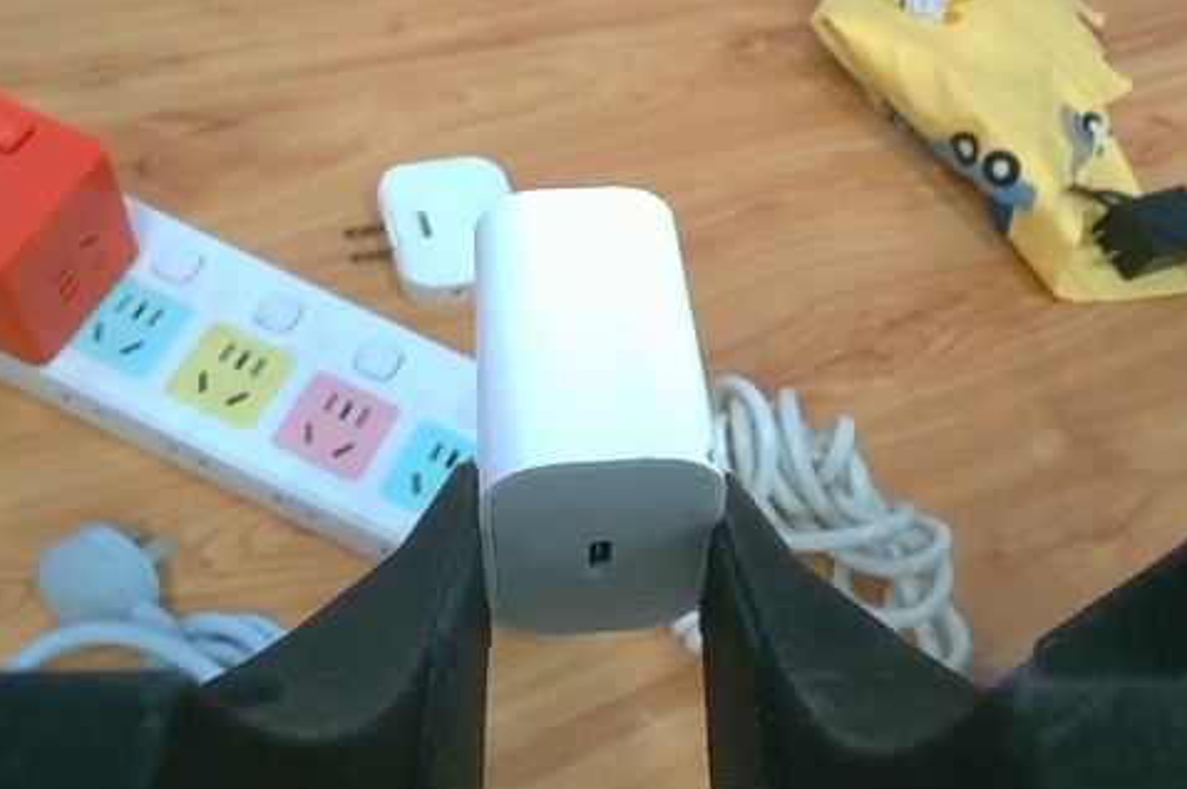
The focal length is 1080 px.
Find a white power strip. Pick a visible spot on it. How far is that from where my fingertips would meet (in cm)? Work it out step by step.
Where the fingertips would meet: at (609, 494), depth ≈ 14.9 cm
White power strip: at (227, 363), depth ≈ 38.2 cm
Forward = object depth - fingertip depth = 38.2 - 14.9 = 23.3 cm
Right of the fingertips ≈ -13.7 cm
Down from the fingertips ≈ -1.8 cm
Straight-line distance = √(forward² + right² + down²) = √(23.3² + (-13.7)² + (-1.8)²) = 27.1 cm
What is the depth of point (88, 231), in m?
0.35
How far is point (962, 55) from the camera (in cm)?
54.2
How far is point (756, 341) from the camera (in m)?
0.48
